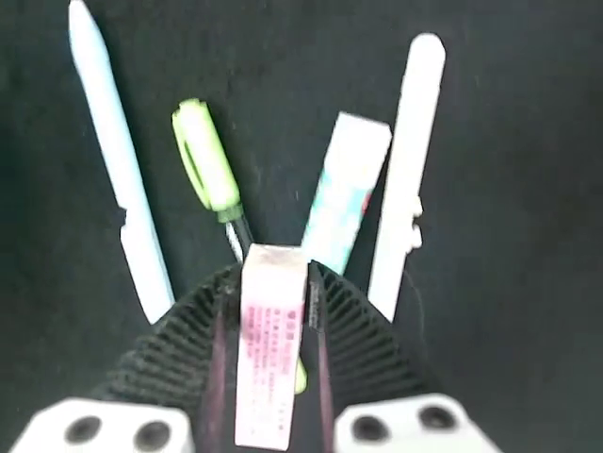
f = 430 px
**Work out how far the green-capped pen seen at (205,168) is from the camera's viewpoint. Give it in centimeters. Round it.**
~17 cm

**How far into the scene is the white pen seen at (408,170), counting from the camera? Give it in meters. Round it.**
~0.17 m

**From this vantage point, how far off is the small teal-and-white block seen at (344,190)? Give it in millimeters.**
~170 mm

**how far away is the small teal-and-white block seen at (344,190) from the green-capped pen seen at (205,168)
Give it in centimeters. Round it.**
~6 cm

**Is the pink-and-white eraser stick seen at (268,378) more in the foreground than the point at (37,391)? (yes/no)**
Yes

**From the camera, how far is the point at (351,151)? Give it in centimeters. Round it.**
~17 cm

